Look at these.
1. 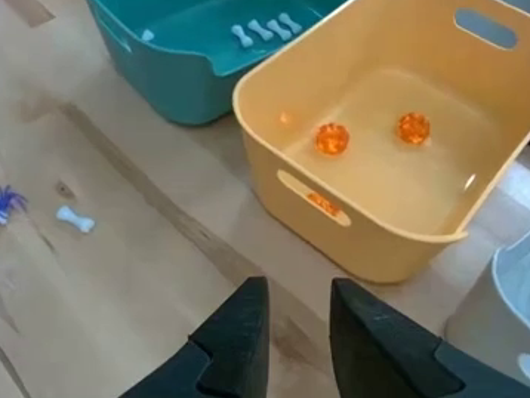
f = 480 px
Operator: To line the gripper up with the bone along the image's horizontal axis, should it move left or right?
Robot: Left.
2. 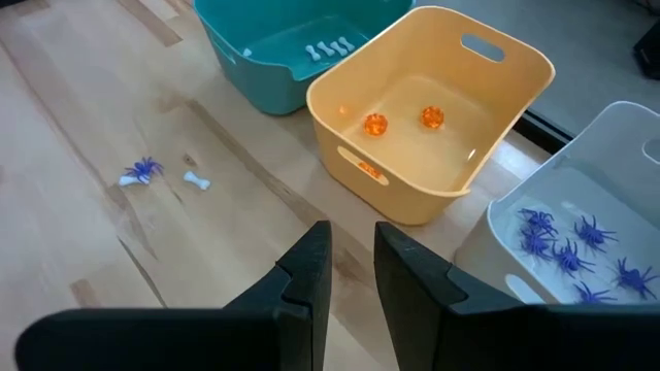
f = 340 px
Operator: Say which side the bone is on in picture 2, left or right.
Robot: Left.
